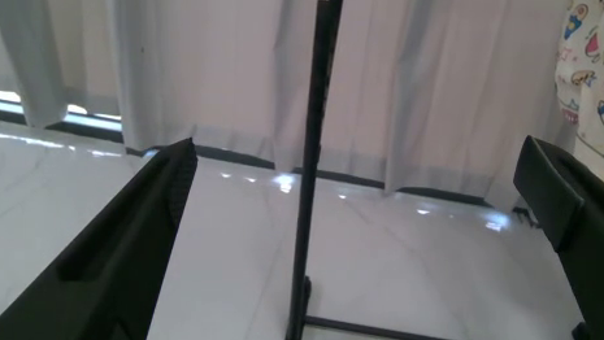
(1) Where along the depth axis is the point at (299, 127), counting from the camera?
Solution: I'd estimate 1.51 m.
(2) Does the point at (564, 304) appear closer to the camera than the point at (282, 99) in this picture?
Solution: Yes.
(3) how far away is the point at (331, 293) from the camera in this shot
Solution: That's 1.10 m.
(4) Give me the range from the camera to the point at (535, 31).
Solution: Close to 1.23 m.
(5) What's the z-distance of the point at (164, 18) from the camera?
Solution: Roughly 1.42 m.
(6) How far from the camera would you say the point at (57, 85) is?
Solution: The depth is 1.59 m.
(7) I want to know how far the point at (564, 304) is from the point at (57, 85).
Solution: Best guess: 1.82 m.
